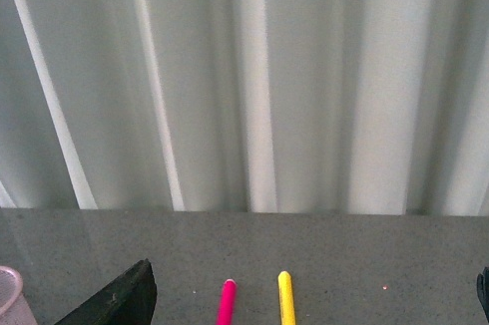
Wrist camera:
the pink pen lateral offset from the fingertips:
69 mm to the left
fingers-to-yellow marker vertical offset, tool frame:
282 mm down
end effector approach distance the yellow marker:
266 mm
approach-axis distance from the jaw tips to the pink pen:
246 mm
